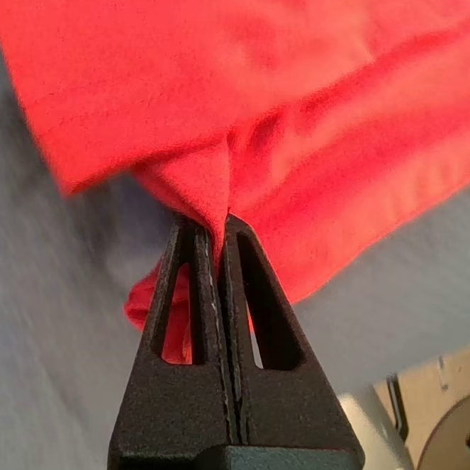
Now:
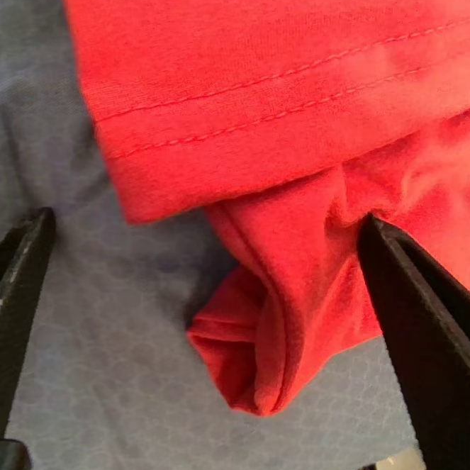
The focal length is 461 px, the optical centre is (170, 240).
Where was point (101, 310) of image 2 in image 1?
[32, 269]
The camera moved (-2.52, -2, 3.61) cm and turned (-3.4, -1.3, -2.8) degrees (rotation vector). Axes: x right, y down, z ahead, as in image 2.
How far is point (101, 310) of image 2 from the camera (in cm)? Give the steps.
Match in image 1: (32, 269)
Lens distortion: small
Without the rotation = (32, 269) rotated by (3.4, 1.3, 2.8) degrees = (43, 235)
Shift in y = 235 - 310 = -75 px
Pixels from centre = 235 - 240 = -5 px
Depth = (focal length · move down - pixels from centre · move ahead) / shift = (461 · (-2) - (-5) · 3.61) / (-75) = (-922 - (-18.05)) / (-75) = -903.95 / (-75) = 12.1 cm
